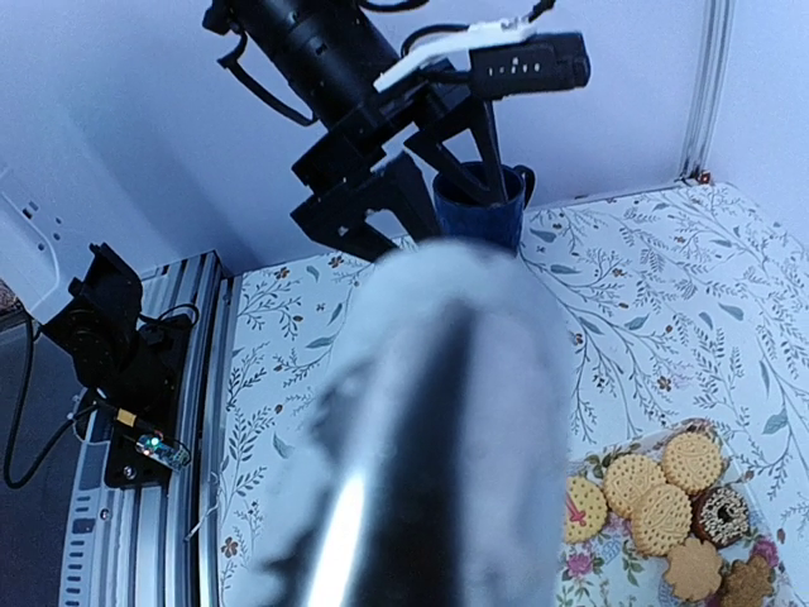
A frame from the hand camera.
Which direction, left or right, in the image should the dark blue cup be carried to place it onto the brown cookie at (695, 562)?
right
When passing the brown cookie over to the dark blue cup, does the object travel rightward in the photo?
no
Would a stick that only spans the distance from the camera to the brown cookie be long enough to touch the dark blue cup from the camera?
no
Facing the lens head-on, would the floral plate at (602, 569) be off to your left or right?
left
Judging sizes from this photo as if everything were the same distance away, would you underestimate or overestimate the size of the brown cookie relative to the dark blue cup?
overestimate
